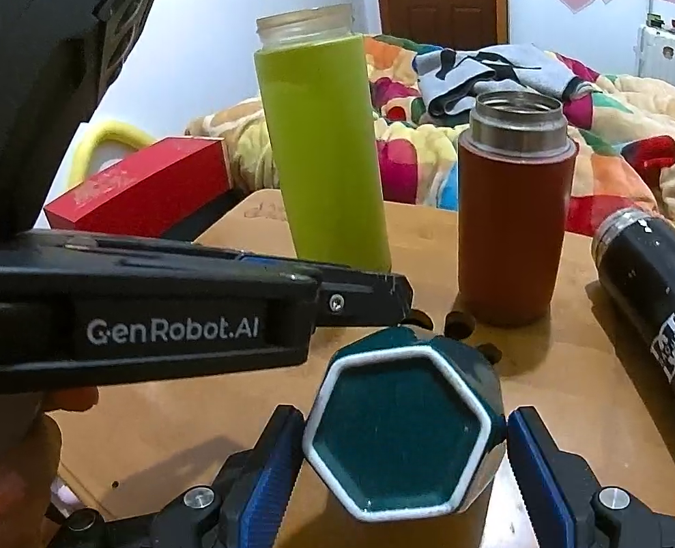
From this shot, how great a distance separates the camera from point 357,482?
0.096 meters

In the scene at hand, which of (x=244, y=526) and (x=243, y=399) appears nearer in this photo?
(x=244, y=526)

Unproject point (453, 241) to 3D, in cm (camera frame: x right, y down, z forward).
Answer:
(8.9, -2.6, 31.9)

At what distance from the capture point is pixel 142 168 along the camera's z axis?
1.916 feet

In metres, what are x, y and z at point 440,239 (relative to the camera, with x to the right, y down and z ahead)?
(0.080, -0.027, 0.322)

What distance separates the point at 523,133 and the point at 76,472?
1.015 feet

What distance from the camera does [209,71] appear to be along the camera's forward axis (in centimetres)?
157.6

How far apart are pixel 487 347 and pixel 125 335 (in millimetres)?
206

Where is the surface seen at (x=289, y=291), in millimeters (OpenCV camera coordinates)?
(-10, 4, 91)

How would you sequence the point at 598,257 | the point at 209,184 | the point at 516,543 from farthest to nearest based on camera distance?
the point at 209,184 > the point at 598,257 > the point at 516,543

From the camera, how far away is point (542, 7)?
1585 millimetres

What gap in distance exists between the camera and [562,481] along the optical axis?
7.2 cm

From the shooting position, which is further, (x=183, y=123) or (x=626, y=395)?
(x=183, y=123)

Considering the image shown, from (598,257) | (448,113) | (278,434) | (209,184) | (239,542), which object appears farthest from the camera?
(448,113)

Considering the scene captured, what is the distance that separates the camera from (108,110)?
1.218 m

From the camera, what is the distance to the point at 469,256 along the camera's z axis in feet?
0.746

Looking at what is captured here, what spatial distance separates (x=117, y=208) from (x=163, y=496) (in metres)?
0.442

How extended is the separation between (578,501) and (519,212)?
150 millimetres

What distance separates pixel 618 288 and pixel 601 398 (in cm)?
6.7

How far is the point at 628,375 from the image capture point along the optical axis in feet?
0.624

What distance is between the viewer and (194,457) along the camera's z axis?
204mm

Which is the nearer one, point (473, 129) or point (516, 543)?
point (516, 543)

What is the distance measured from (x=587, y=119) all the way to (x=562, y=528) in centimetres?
75.7
